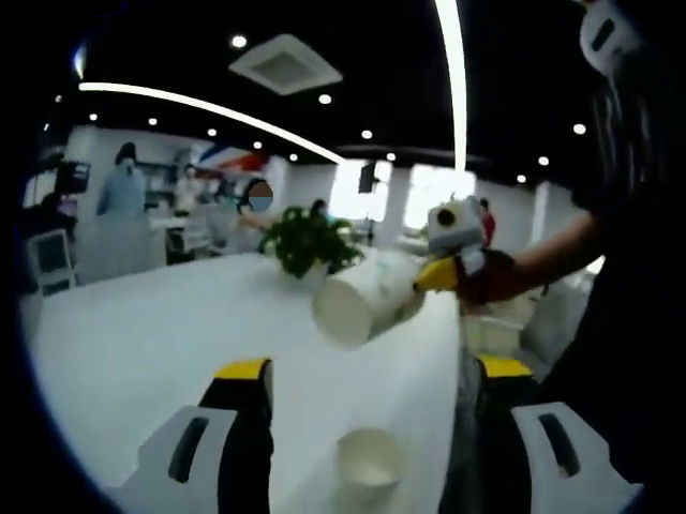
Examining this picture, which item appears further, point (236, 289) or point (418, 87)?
point (418, 87)

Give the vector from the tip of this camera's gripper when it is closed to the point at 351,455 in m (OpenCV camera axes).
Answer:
(-0.012, 0.128, 0.032)

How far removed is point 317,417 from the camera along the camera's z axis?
29.6 cm

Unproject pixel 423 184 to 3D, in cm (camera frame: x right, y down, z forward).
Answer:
(132.7, -183.2, 497.1)

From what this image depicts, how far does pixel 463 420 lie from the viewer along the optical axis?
304 mm

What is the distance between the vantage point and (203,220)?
2.067 m

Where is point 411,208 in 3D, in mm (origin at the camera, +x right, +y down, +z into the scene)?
(1024, -1278, 5107)

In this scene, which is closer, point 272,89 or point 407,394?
point 407,394

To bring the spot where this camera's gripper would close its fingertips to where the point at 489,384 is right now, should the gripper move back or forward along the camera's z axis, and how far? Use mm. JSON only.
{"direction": "back", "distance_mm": 43}

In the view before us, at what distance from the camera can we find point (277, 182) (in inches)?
220.62

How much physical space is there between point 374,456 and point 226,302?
63.3 cm

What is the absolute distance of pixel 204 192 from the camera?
3.779 m

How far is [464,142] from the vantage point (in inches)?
123.65

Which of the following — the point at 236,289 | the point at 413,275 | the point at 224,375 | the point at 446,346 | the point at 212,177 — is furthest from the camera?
the point at 212,177

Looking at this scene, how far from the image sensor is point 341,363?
0.451m

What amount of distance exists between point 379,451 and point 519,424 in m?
0.174

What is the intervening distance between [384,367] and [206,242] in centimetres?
259.8

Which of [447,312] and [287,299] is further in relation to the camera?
[447,312]

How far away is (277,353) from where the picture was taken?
0.437 metres

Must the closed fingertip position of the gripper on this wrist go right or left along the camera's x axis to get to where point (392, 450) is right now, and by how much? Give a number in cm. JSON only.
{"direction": "right", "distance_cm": 2.8}

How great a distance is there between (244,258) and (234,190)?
10.006ft

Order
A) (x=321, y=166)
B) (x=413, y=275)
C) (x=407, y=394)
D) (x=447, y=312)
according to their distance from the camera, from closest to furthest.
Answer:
(x=413, y=275), (x=407, y=394), (x=447, y=312), (x=321, y=166)

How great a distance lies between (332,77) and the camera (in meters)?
1.726

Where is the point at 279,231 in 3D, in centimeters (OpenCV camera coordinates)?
(-31.1, -11.3, 76.4)

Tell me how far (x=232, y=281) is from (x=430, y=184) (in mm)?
4965

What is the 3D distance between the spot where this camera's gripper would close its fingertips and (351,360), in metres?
0.379

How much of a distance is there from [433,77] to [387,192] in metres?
3.291
